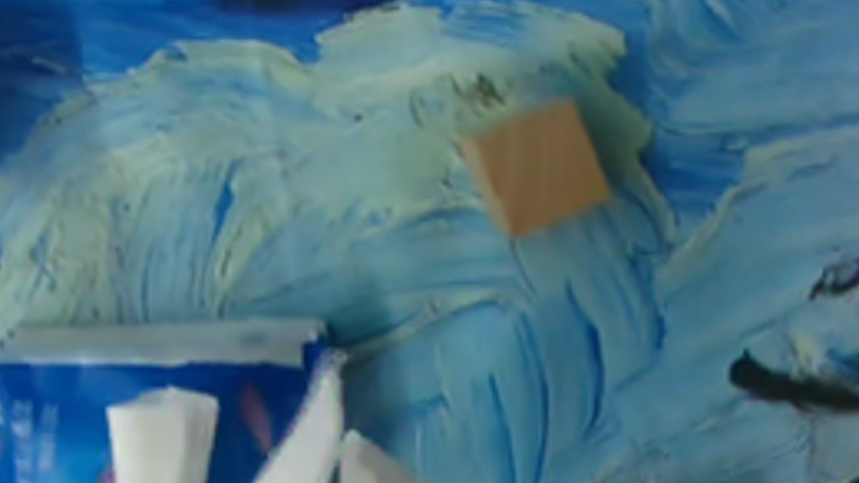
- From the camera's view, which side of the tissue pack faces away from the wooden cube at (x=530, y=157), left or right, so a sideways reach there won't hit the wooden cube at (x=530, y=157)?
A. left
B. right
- A.
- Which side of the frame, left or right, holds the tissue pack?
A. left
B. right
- A.
